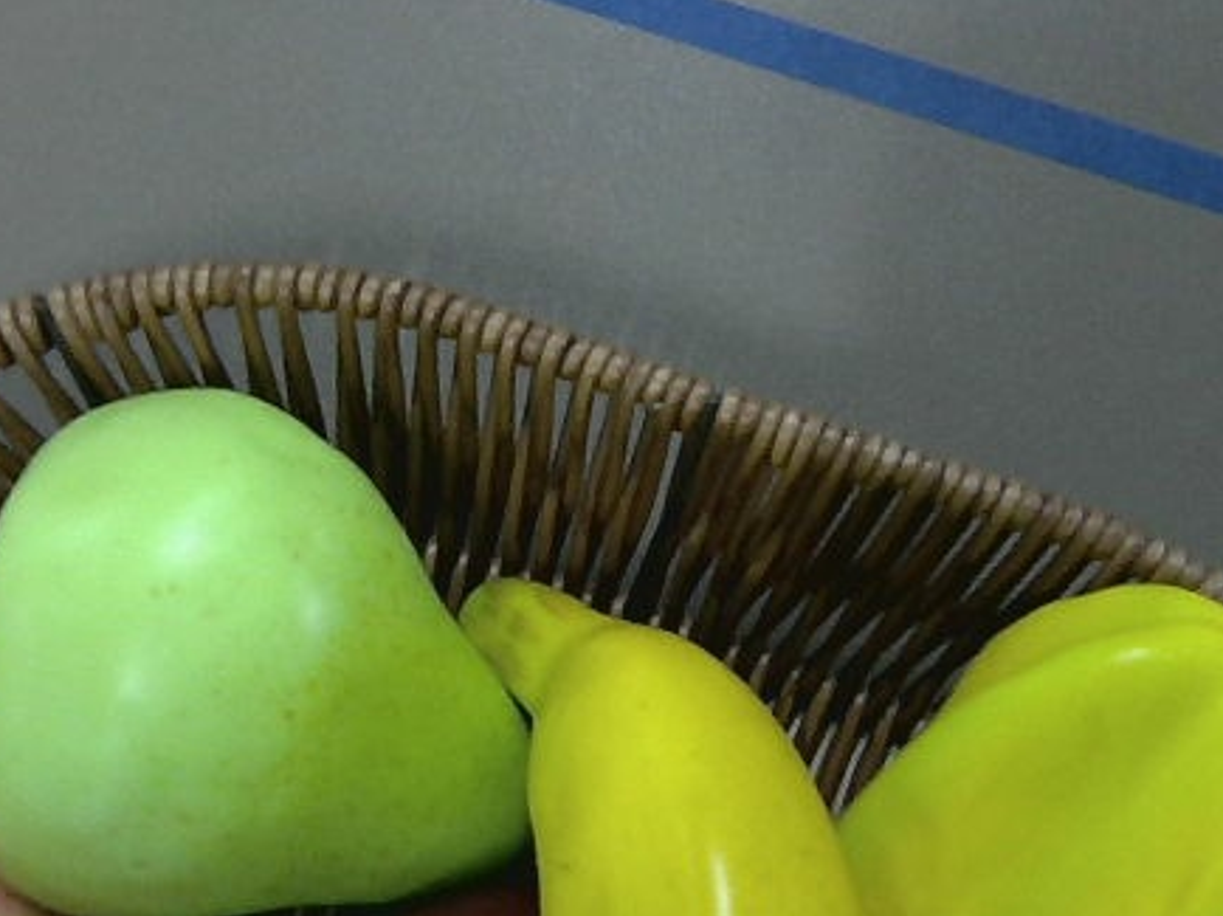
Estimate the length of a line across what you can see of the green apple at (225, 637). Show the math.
Actual span ~ 7.0 cm
Endpoints: (200, 390), (253, 908)
Span in the image = sqrt((253 - 200)**2 + (908 - 390)**2) = 521 px
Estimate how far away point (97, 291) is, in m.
0.197
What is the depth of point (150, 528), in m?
0.161
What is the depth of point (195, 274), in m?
0.196
